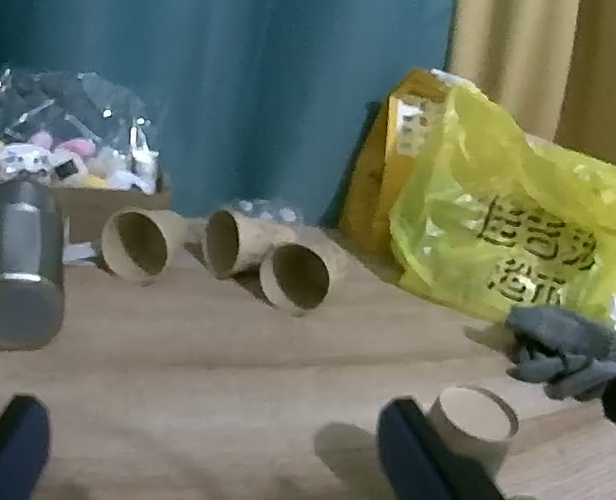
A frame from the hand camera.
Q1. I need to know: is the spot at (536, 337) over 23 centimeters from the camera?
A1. Yes.

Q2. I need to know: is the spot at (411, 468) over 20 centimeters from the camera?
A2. No.

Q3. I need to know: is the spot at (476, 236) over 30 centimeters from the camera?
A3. Yes.

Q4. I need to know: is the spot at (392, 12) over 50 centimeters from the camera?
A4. Yes.

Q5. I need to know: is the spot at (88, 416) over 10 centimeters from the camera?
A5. Yes.

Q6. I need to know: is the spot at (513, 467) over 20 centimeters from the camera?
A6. Yes.

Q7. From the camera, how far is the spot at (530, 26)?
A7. 73.5 centimeters.

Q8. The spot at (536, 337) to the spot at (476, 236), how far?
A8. 15.3 centimeters.

